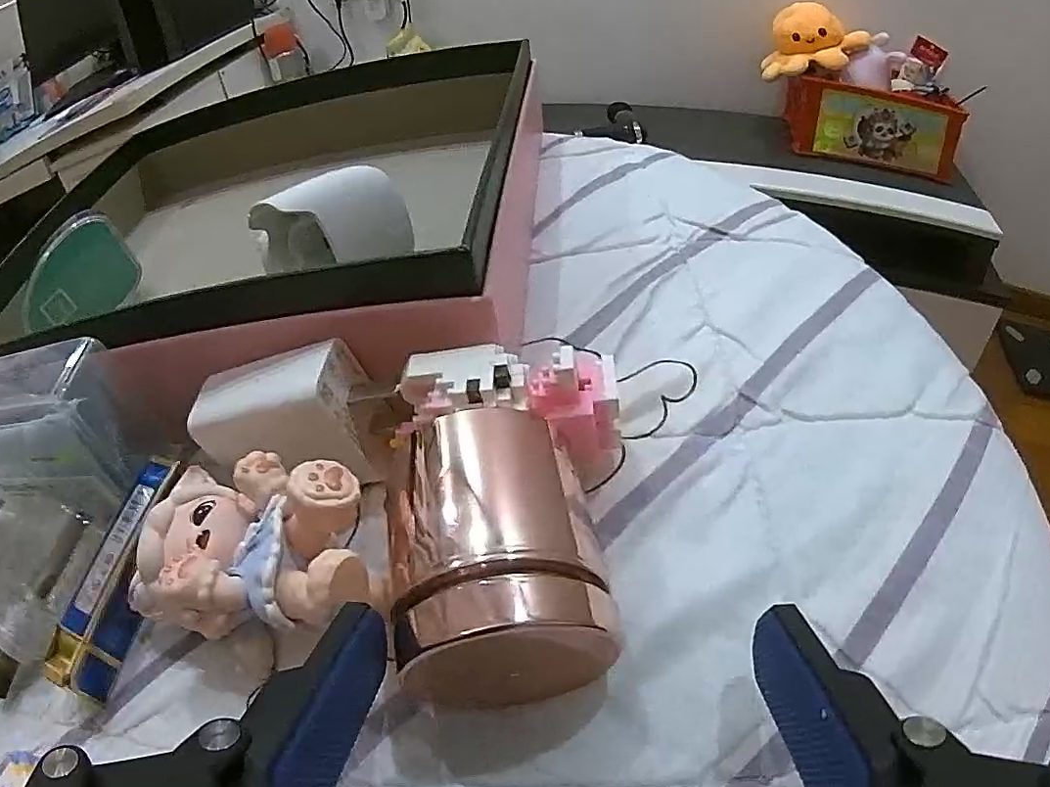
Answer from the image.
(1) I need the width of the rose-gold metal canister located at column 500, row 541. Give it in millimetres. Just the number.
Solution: 41
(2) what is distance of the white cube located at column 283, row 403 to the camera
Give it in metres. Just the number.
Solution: 0.139
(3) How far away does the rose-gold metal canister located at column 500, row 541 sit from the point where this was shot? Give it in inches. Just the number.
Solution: 4.3
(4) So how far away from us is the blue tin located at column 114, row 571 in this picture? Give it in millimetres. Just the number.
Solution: 136
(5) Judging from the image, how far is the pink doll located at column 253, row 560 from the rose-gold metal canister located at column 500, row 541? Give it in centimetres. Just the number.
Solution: 5.7
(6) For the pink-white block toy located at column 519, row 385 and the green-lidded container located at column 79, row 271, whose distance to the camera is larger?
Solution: green-lidded container
